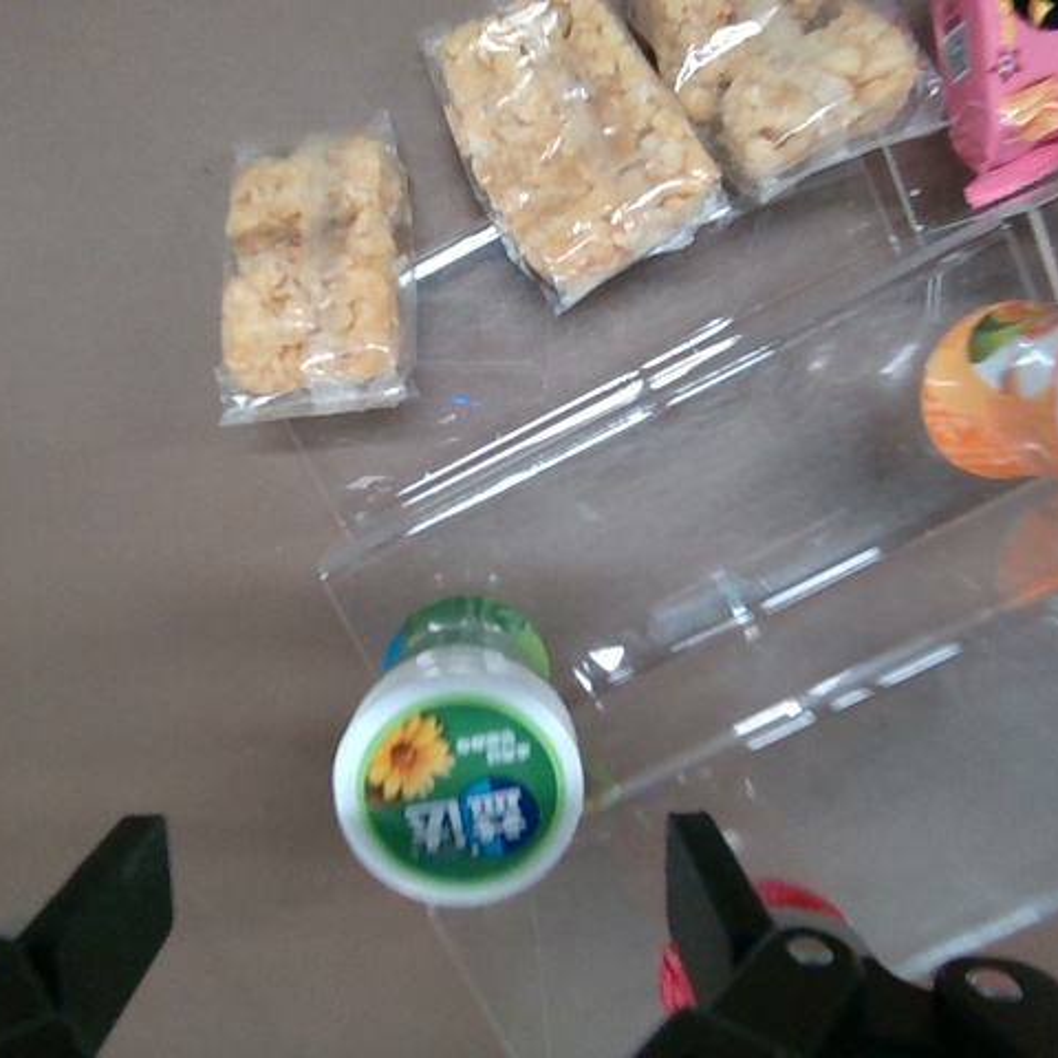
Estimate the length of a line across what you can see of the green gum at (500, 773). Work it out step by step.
Real span ≈ 5.4 cm
Edges: (362, 703), (580, 814)
Span in pixels = √((580 − 362)² + (814 − 703)²) = 245 px
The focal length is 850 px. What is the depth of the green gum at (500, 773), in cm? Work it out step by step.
Distance from the camera = focal length × real span / span in pixels = 850 × 5.4 / 245 = 18.7 cm
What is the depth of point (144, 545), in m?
0.351
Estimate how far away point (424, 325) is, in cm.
33.7
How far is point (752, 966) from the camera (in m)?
0.093
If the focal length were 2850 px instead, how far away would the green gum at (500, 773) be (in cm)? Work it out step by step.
Distance from the camera = focal length × real span / span in pixels = 2850 × 5.4 / 245 = 62.8 cm
